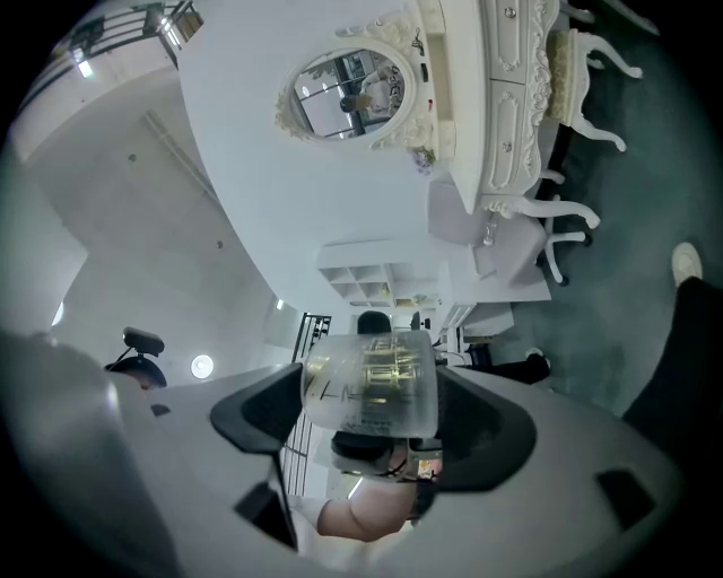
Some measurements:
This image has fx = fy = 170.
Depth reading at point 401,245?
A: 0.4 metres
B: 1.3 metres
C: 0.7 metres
B
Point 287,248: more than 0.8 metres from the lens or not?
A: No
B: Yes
B
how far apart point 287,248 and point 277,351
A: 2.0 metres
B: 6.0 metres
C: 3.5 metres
C
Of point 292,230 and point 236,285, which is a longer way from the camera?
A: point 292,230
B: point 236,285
B
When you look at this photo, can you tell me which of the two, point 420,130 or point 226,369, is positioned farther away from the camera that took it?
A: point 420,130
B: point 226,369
B
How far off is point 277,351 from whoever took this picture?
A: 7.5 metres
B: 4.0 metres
B
